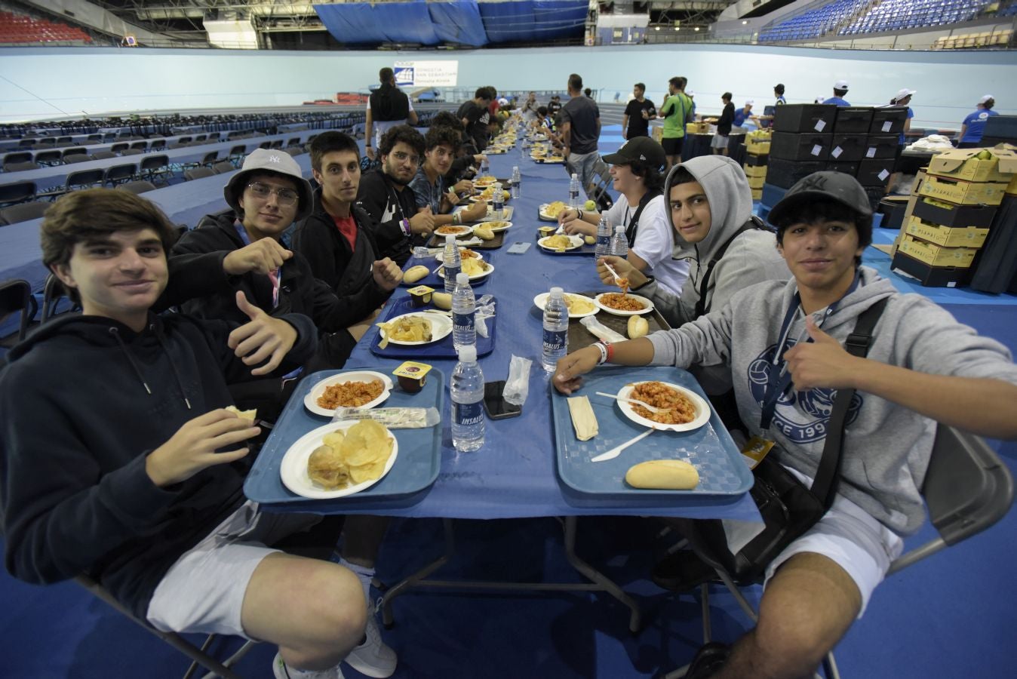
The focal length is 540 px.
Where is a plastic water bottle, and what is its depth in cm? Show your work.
Position in the image: (467, 401)
Endpoints: (467, 345), (467, 451)
Apparent size = 451 − 345 = 106 px
Physical size ≈ 20.5 cm
Distance = focal length × physical size / apparent size = 540 × 20.5 / 106 = 104.4 cm
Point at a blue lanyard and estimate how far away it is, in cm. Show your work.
Position in the image: (778, 356)
Endpoints: (760, 427), (855, 271)
Apparent size = √((855 − 760)² + (427 − 271)²) = 183 px
Physical size ≈ 39.7 cm
Distance = focal length × physical size / apparent size = 540 × 39.7 / 183 = 117.1 cm
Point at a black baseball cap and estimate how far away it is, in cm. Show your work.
Position in the image: (823, 191)
Endpoints: (770, 210), (864, 189)
Apparent size = √((864 − 770)² + (210 − 189)²) = 96 px
Physical size ≈ 19.4 cm
Distance = focal length × physical size / apparent size = 540 × 19.4 / 96 = 109.1 cm
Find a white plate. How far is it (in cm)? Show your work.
Position in the image: (304, 453)
Endpoints: (279, 470), (397, 453)
Apparent size = √((397 − 279)² + (470 − 453)²) = 119 px
Physical size ≈ 21.5 cm
Distance = focal length × physical size / apparent size = 540 × 21.5 / 119 = 97.6 cm
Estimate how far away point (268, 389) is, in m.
1.315
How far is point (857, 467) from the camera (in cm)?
107.1
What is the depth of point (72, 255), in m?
0.973
